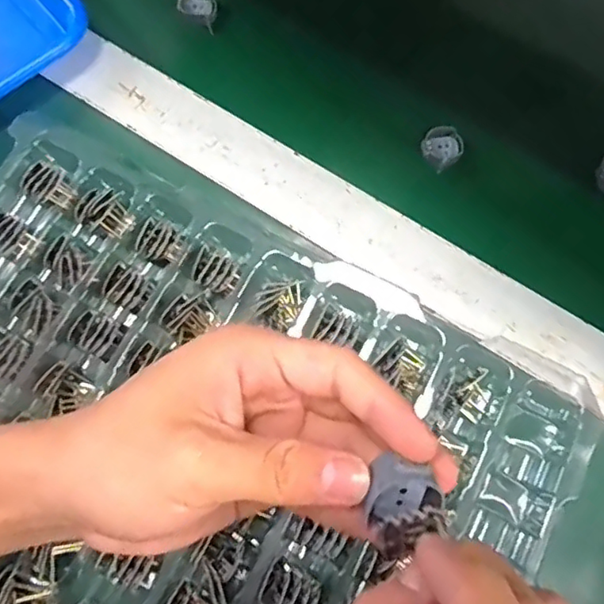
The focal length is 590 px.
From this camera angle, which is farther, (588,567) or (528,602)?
(588,567)

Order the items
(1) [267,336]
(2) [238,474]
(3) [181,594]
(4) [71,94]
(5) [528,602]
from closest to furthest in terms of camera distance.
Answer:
(5) [528,602]
(2) [238,474]
(1) [267,336]
(3) [181,594]
(4) [71,94]

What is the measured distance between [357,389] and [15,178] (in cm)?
29.8

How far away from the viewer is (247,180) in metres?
0.415

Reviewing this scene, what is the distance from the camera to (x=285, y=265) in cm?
37.8

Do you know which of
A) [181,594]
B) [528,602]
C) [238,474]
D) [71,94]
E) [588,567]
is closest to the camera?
[528,602]

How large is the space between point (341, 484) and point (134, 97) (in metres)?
0.343

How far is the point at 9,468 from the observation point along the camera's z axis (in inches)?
8.69

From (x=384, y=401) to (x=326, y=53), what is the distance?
443 mm

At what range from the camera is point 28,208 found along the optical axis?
1.322 ft

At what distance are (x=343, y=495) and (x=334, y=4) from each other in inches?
18.95

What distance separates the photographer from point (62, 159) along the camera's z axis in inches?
16.02

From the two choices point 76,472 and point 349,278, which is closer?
point 76,472

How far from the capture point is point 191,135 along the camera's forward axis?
16.59 inches

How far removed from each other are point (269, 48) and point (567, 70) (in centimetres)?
48.8

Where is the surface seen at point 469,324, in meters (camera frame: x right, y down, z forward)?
(0.108, 0.014, 0.379)

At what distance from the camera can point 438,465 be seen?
20.4 centimetres

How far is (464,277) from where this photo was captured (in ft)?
1.264

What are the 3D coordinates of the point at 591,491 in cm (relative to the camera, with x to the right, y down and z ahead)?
(19.5, 12.7, 39.9)

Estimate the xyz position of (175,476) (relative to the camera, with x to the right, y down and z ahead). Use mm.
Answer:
(-39, 54, 193)

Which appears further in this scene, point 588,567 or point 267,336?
point 588,567

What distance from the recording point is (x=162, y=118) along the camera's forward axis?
428 mm

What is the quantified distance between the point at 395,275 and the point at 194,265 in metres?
0.130
